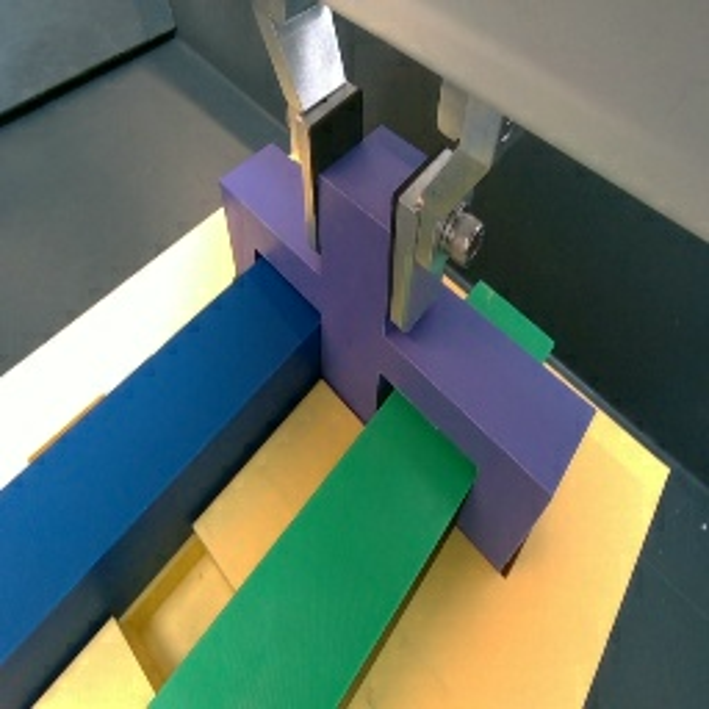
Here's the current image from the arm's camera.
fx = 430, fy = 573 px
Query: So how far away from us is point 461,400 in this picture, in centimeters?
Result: 13.7cm
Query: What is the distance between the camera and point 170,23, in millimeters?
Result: 403mm
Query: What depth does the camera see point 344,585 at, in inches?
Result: 5.1in
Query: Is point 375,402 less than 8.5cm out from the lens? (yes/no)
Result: no
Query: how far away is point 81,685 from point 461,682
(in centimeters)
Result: 12.3cm
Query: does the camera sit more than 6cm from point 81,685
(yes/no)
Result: yes
